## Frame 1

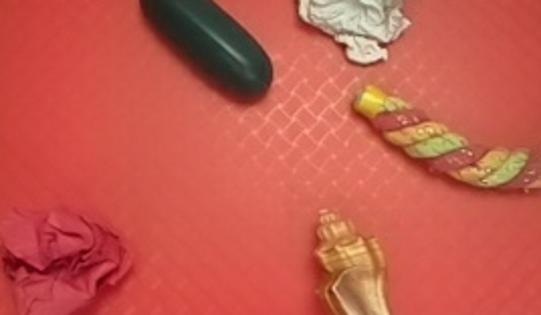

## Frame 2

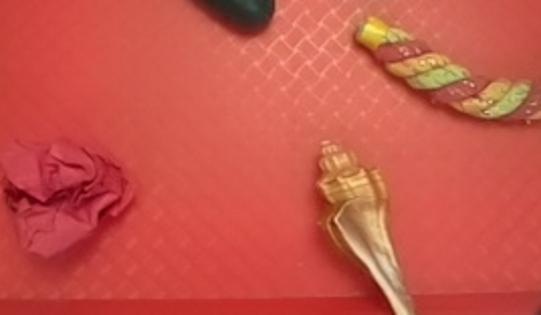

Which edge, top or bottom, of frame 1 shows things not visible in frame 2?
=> Top.
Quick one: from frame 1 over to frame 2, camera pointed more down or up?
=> Down.
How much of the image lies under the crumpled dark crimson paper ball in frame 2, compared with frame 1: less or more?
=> More.
